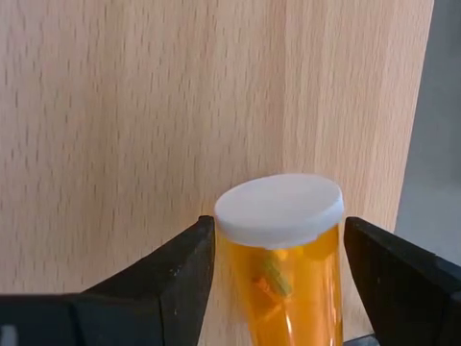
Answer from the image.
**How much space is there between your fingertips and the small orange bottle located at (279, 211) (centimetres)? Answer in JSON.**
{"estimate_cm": 0.6}

